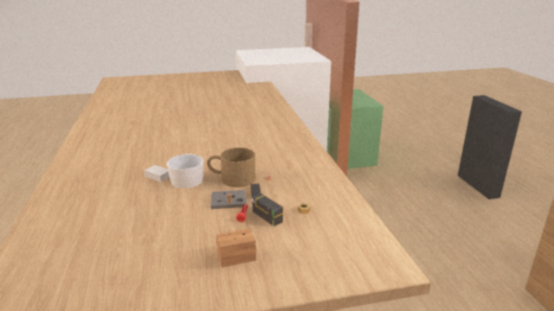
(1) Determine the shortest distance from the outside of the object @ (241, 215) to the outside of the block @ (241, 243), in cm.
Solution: 9.2
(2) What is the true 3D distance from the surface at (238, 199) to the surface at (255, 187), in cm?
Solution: 6.2
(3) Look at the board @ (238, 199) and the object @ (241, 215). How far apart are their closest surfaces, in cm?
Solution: 1.1
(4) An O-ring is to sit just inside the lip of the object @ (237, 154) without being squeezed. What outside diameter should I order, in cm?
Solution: 8.9
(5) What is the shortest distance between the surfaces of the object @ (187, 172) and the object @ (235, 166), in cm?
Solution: 1.1
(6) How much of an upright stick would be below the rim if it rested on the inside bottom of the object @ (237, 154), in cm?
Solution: 6.9
